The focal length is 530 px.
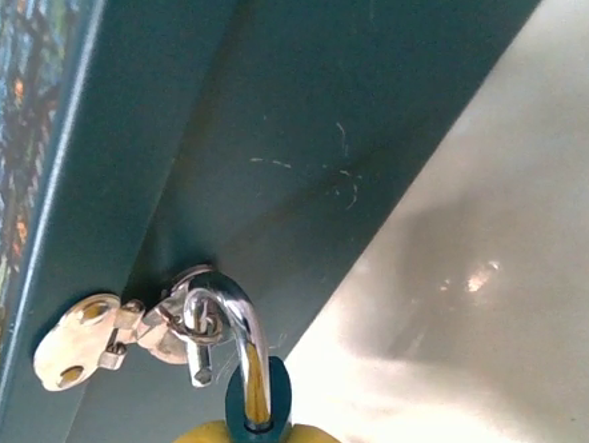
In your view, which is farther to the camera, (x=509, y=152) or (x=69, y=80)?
(x=509, y=152)

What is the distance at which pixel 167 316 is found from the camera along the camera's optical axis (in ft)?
0.285

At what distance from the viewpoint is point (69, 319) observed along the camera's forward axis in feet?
0.239

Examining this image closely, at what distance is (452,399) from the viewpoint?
4.16 inches

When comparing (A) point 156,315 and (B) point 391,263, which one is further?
(B) point 391,263

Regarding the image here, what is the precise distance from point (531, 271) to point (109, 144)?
0.244ft

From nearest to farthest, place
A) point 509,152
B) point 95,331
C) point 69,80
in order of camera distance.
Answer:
1. point 69,80
2. point 95,331
3. point 509,152

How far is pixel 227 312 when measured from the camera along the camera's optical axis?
0.080 m

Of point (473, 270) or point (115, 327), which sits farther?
point (473, 270)

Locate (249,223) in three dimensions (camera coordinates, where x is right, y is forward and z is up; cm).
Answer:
(-0.8, 8.9, 0.0)

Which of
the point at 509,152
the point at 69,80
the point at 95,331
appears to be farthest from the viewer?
the point at 509,152

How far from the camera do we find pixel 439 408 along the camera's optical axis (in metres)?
0.108

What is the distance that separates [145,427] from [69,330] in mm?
59

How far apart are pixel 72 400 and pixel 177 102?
6.0 centimetres

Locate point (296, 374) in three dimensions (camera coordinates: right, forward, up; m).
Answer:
(0.000, 0.137, -0.041)

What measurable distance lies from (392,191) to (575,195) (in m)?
0.033

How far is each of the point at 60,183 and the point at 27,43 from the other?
18 millimetres

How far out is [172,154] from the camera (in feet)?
0.218

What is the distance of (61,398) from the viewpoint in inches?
3.43

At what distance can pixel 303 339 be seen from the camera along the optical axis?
0.445 ft

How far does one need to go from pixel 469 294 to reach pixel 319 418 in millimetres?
53

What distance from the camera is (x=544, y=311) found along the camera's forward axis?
0.093m

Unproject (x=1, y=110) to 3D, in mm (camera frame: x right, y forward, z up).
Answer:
(-41, 71, 15)
